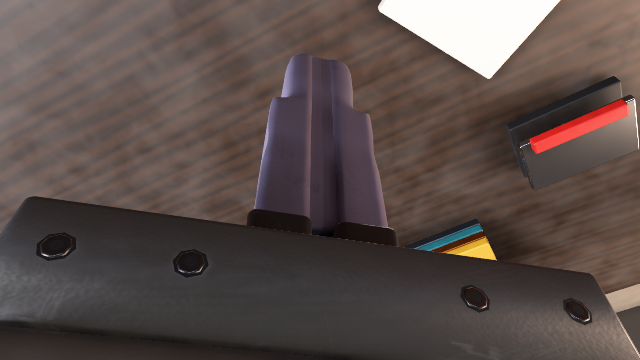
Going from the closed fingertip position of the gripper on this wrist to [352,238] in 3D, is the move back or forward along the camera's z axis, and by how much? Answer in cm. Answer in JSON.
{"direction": "back", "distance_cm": 6.8}

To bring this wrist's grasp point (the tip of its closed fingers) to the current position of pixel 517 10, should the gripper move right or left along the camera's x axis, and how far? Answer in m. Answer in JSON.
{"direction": "right", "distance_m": 0.158}

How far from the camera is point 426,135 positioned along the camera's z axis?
0.42m

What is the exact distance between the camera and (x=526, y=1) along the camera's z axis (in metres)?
0.34

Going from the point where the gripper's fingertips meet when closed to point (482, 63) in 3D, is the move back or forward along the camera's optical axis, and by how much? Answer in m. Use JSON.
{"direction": "forward", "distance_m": 0.218}

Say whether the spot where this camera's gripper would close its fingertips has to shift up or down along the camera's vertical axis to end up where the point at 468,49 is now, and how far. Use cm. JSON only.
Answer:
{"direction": "up", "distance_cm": 7.8}

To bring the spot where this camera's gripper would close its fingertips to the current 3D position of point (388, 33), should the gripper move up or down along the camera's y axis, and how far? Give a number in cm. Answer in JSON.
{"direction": "up", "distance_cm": 9.1}

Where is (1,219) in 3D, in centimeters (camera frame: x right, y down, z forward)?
(-34.1, 4.2, 46.5)

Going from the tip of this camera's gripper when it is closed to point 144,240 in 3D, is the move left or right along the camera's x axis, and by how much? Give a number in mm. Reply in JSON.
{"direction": "left", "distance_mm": 23}

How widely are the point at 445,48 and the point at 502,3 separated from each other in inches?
2.05

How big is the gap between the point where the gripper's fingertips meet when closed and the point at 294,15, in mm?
218

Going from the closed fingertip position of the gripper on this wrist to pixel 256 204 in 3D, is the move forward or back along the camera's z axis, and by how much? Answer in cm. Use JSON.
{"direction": "back", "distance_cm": 6.4}

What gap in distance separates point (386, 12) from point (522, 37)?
0.12 m

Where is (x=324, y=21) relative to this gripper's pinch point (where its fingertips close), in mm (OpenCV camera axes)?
(6, -97, 197)

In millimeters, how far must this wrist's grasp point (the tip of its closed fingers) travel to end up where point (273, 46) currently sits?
226

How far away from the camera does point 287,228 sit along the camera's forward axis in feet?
0.27

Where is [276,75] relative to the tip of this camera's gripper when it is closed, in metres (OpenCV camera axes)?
(-0.035, -0.061, 0.225)

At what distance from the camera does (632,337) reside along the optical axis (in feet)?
6.28

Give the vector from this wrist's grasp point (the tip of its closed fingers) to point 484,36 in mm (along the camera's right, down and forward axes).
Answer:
(137, -87, 203)

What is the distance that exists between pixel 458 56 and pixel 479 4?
0.04 m
